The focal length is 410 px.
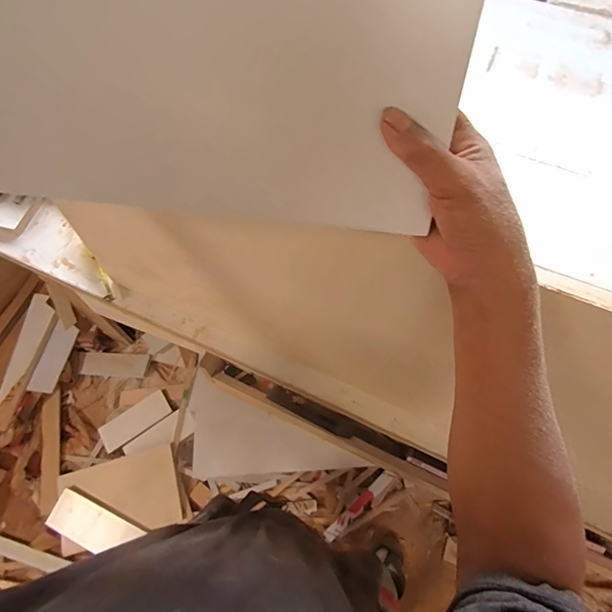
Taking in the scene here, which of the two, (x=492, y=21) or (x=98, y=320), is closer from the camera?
(x=492, y=21)

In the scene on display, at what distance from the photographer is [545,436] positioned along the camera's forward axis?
0.851ft

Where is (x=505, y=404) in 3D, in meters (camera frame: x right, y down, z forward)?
(0.128, 0.063, 0.266)

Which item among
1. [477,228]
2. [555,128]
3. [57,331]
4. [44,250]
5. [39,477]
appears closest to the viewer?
[477,228]

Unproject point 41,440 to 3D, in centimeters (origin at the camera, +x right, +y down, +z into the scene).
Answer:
(-82.1, 41.7, 128.2)

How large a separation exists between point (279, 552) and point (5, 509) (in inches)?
50.12

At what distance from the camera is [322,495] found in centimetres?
125.5

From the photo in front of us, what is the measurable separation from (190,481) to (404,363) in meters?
0.937

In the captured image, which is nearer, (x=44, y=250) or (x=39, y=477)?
(x=44, y=250)

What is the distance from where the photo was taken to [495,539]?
0.267 m

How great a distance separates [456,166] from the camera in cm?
23.6

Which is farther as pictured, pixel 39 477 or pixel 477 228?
pixel 39 477

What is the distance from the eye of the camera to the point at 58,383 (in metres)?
1.361

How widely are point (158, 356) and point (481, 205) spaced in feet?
4.404

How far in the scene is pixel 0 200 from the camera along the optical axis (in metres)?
0.736

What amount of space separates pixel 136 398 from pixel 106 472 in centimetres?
23.6

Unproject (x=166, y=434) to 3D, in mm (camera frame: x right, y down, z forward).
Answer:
(-436, 401, 1295)

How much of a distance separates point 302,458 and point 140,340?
2.235ft

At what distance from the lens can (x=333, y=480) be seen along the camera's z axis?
1.262 m

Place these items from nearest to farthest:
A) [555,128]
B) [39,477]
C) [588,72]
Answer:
[555,128] < [588,72] < [39,477]

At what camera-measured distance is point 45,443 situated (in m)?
1.276

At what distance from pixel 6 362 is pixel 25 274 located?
308 millimetres

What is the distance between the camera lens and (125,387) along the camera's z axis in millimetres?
1389
